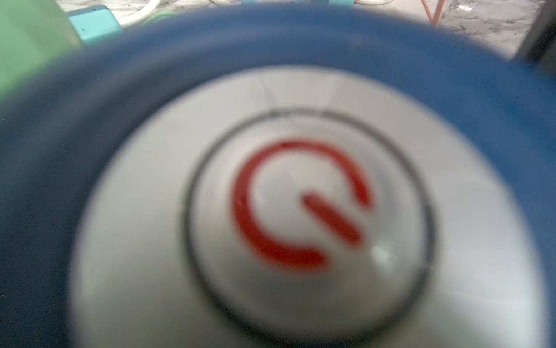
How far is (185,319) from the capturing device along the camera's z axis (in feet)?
0.29

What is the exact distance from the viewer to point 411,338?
9.7cm

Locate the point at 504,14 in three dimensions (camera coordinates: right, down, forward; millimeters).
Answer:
(285, -188, 314)

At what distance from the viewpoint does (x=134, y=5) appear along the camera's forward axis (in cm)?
24.1

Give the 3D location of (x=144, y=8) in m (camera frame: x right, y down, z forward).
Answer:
(-0.130, -0.149, 0.236)

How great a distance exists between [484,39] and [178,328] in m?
0.39

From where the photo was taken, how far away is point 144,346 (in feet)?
0.27

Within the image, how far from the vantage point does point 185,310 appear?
0.09 metres

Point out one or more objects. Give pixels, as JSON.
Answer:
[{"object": "red power sign", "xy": [307, 207]}]

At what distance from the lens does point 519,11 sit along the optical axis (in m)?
0.32

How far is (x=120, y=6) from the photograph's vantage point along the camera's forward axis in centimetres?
23.8

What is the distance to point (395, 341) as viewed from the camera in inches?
2.93
